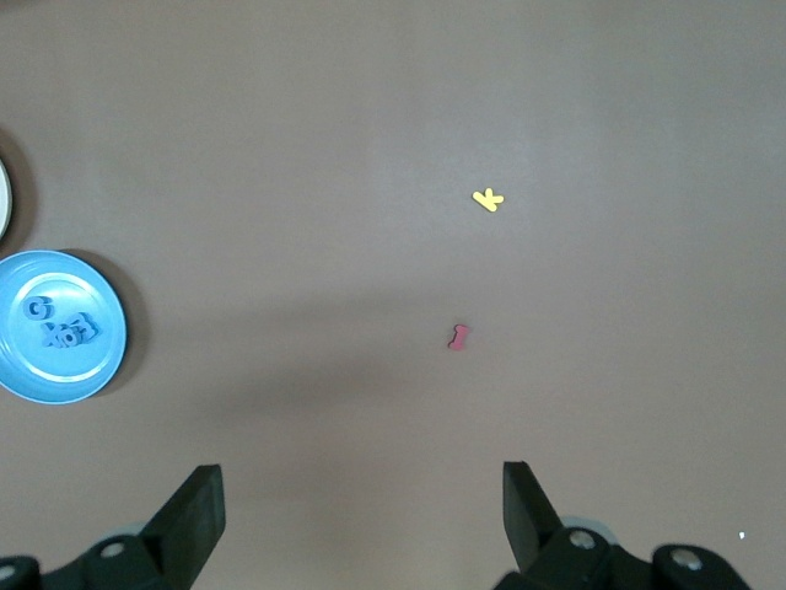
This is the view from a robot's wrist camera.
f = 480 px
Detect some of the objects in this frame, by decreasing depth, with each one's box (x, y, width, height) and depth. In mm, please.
1. blue plastic letter: [42, 322, 19, 26], 606 mm
2. blue plate: [0, 251, 126, 153], 605 mm
3. pink toy piece: [448, 324, 21, 26], 604 mm
4. blue plastic letter: [23, 296, 31, 25], 602 mm

